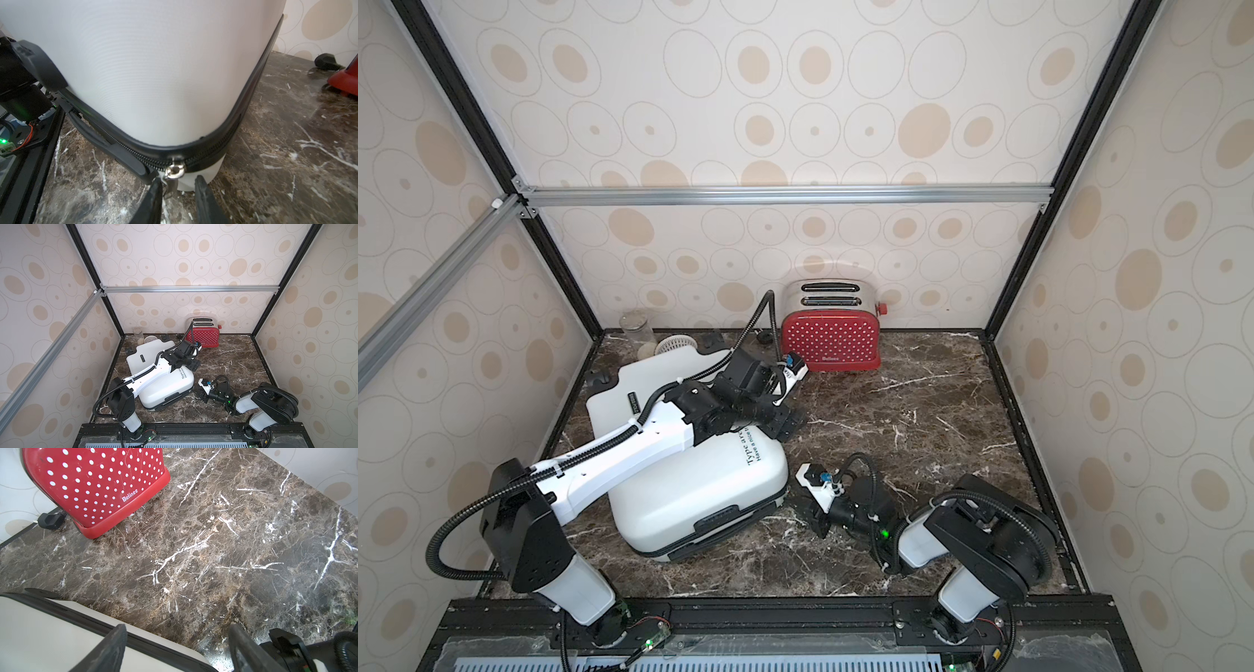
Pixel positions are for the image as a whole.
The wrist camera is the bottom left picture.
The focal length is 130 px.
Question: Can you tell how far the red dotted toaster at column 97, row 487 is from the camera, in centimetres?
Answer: I'd say 24.3 centimetres.

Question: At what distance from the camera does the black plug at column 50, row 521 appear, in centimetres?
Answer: About 31.6 centimetres from the camera.

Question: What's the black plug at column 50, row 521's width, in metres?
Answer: 0.036 metres, roughly.

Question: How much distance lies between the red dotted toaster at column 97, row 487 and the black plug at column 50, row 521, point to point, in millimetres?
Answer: About 184 millimetres.

